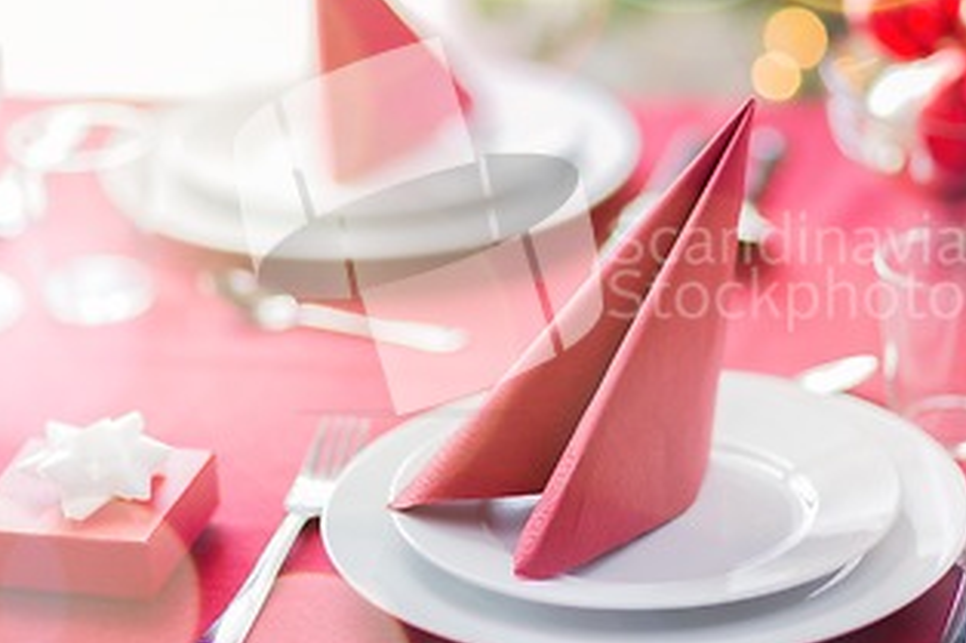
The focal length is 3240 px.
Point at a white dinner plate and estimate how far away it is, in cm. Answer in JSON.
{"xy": [653, 632], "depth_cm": 124.9}
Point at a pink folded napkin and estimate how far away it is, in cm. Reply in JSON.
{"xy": [610, 386], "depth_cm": 129.2}
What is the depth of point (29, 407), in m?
1.50
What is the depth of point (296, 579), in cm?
132.1
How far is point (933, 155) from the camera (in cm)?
166.0
